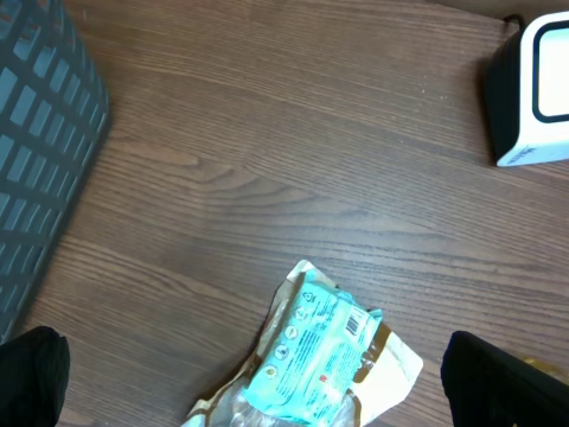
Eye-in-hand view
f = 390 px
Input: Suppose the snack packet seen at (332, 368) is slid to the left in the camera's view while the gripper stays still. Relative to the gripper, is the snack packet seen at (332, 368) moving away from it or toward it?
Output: Toward it
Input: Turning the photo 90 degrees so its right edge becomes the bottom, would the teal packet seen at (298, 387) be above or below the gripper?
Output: Below
